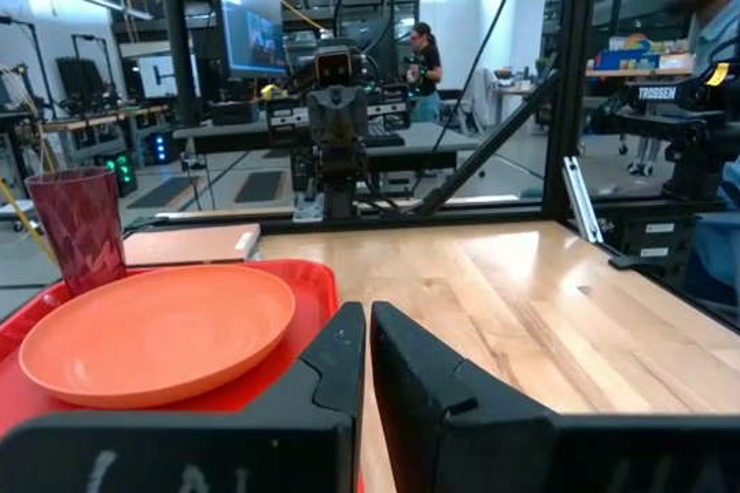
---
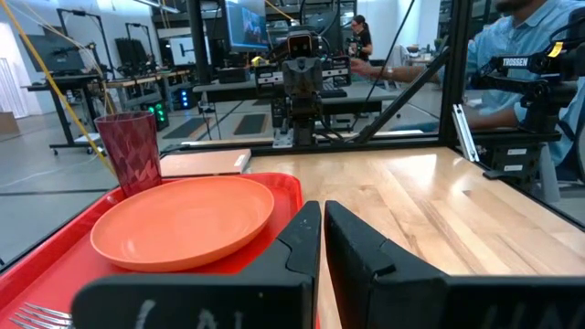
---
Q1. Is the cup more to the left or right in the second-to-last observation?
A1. left

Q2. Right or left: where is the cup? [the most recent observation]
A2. left

